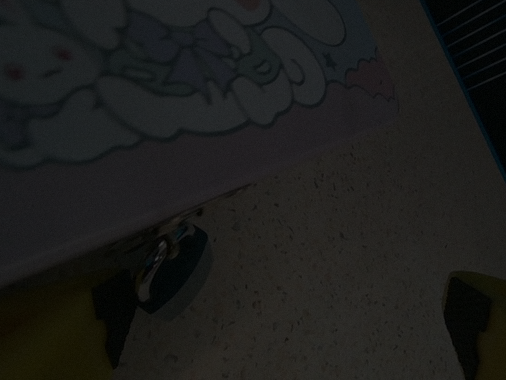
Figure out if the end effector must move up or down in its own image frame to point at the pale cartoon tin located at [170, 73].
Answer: up
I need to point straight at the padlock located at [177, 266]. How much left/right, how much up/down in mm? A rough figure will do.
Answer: 29 mm to the left / 4 mm up
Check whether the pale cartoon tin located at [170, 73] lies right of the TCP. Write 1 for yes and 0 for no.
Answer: 0
